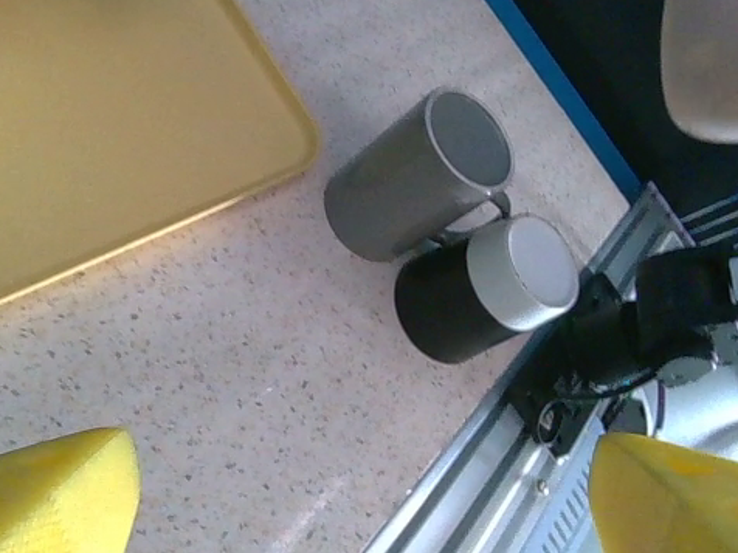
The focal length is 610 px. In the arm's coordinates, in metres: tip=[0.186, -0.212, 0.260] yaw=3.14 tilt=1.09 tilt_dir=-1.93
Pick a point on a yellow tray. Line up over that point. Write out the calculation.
Yellow tray: pixel (103, 103)
Going straight down, the gripper lands at: (62, 533)
Error right in the image ~ -0.032 m, after correcting for the viewing angle (in raw pixels, the point is right of the landing spot)
Error up in the image ~ 0.237 m
Image right, in the arm's axes = (cos(yaw), sin(yaw)) = (cos(3.14), sin(3.14)) = (-1.000, 0.002)
Image up, in the arm's axes = (-sin(yaw), cos(yaw)) = (-0.002, -1.000)
Move = error right * image right + error up * image up = -0.032 * (-1.000, 0.002) + 0.237 * (-0.002, -1.000) = (0.032, -0.237) m
Target = tip + move = (0.186, -0.212) + (0.032, -0.237) = (0.218, -0.449) m
Length of the move = sqrt(0.032**2 + (-0.237)**2) = 0.239 m
Lined up before moving (within 0.02 m)? 0.239 >= 0.02, so no
